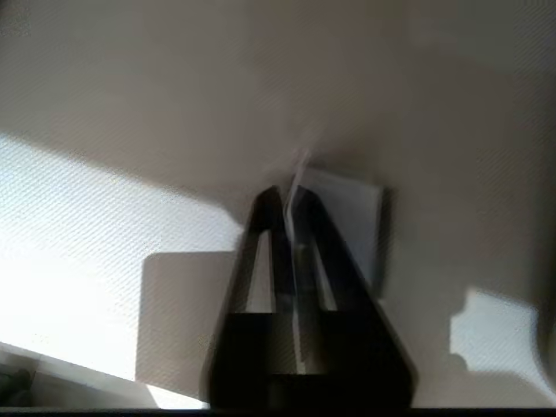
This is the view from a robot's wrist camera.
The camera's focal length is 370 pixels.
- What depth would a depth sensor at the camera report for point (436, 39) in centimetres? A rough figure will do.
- 16 cm
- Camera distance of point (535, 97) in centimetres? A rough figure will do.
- 16 cm
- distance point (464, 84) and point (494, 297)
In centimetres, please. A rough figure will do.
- 9 cm
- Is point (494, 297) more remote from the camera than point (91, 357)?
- yes
